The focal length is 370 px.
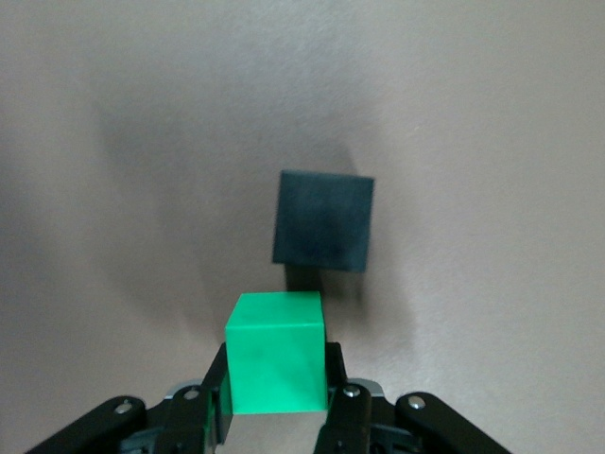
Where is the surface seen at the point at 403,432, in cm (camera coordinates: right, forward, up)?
(2.8, 10.3, -5.8)

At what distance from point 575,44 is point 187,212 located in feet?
0.611

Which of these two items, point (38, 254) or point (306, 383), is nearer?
point (306, 383)

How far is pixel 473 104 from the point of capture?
16.0cm

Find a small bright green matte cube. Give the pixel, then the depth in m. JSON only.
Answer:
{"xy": [277, 352], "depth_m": 0.123}

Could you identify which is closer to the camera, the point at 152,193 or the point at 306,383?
the point at 306,383

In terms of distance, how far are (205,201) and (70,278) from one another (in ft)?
0.248

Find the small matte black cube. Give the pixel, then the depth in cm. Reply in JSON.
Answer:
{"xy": [323, 220], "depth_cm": 13.1}

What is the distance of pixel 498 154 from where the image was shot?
16.0 cm

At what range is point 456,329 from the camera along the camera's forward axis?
0.525ft

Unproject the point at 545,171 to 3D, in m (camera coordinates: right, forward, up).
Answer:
(0.105, 0.158, 0.025)

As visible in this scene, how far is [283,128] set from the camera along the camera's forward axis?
166 millimetres

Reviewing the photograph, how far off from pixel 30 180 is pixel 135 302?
0.258 feet

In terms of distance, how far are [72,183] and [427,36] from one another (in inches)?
7.03

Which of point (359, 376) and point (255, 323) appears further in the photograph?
point (359, 376)

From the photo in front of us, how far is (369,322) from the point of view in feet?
0.533

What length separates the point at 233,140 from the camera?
0.549 feet

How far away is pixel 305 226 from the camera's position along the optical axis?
0.132m

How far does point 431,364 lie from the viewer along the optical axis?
161 mm
